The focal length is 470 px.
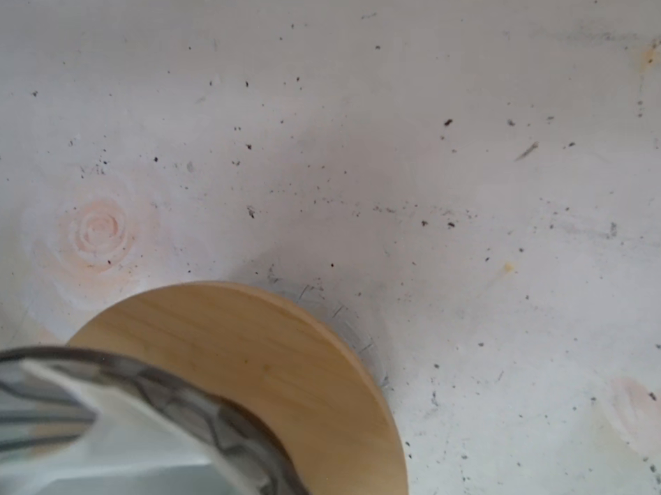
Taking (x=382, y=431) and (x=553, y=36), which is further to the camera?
(x=553, y=36)

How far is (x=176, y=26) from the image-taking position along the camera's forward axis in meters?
0.244

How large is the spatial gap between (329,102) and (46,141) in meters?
0.159

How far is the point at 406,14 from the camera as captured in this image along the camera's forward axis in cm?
22.7

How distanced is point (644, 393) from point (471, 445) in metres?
0.080

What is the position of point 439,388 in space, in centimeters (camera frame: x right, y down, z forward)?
(5.2, 6.5, 22.9)

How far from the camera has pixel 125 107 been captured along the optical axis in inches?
9.83

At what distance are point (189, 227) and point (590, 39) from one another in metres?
0.206

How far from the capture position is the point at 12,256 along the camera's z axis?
10.32 inches

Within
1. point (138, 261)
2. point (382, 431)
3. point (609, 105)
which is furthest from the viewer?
point (138, 261)

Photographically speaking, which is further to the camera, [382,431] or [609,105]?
[609,105]

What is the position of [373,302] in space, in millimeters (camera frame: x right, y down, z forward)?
(20, 26, 232)

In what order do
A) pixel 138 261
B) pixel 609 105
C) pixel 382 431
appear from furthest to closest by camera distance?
1. pixel 138 261
2. pixel 609 105
3. pixel 382 431

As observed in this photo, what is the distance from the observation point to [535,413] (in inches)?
8.75

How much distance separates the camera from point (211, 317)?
5.18 inches

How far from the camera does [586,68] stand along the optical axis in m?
0.217

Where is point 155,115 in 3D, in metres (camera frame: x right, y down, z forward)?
(-0.093, -0.064, 0.247)

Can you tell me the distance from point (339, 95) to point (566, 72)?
10.2cm

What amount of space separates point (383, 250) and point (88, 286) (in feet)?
0.536

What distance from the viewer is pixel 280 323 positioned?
0.128 metres

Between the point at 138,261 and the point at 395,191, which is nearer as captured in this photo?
the point at 395,191

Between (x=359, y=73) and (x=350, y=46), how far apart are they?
0.043 feet

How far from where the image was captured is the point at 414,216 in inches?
9.00
